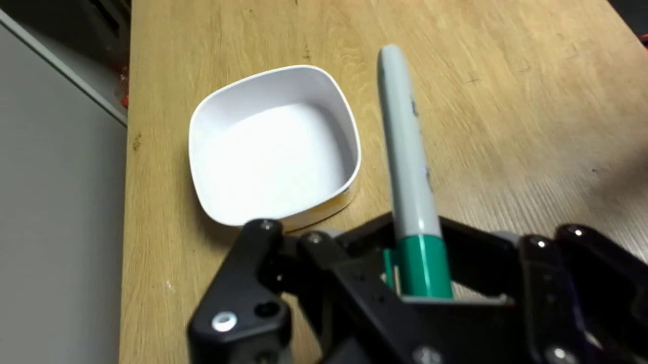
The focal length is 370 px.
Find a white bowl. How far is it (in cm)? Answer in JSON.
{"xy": [275, 140], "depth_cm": 46.4}
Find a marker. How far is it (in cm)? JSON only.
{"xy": [419, 258], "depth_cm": 12.3}
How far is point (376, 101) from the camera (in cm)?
46.6
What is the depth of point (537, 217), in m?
0.38
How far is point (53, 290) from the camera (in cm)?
70.5
